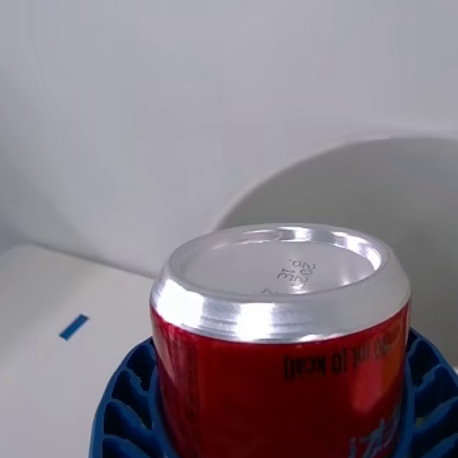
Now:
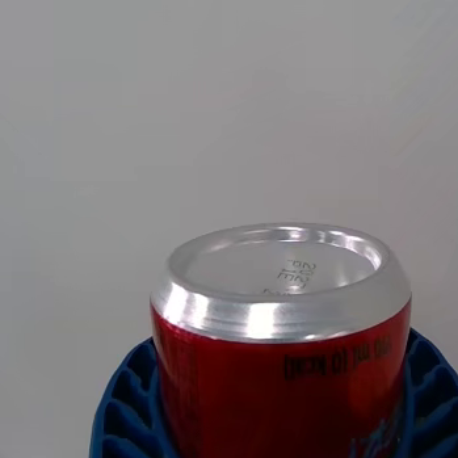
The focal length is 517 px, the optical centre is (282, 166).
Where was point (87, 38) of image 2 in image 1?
out of view
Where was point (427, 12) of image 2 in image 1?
out of view
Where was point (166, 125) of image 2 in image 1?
out of view
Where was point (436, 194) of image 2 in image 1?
out of view
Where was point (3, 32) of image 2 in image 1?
out of view
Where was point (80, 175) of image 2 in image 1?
out of view
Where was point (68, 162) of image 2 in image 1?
out of view
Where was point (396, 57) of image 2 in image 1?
out of view
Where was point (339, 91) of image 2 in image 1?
out of view
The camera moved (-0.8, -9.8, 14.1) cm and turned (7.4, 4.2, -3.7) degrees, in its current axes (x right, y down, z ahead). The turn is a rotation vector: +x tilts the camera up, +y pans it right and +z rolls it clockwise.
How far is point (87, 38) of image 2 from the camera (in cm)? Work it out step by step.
In image 1: out of view, so can't triangulate
Depth by eye: about 23.8 cm
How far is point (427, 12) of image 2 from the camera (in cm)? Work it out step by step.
In image 1: out of view, so can't triangulate
Depth by eye: about 16.6 cm
